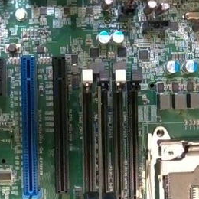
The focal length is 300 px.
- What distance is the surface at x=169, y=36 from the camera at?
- 209 mm
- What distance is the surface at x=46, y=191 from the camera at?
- 205 mm
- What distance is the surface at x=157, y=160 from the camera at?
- 208 mm
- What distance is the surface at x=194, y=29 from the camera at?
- 209 mm
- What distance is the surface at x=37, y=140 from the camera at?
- 200 mm
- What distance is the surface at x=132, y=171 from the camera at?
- 207 mm
